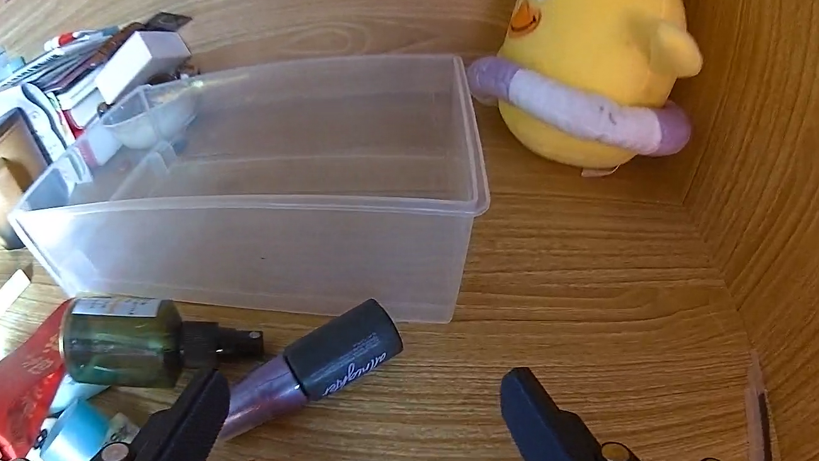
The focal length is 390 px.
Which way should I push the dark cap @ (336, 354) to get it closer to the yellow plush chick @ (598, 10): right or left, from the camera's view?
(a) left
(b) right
b
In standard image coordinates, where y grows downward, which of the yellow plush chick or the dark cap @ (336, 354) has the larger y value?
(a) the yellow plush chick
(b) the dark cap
b
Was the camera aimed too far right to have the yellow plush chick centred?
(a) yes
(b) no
b
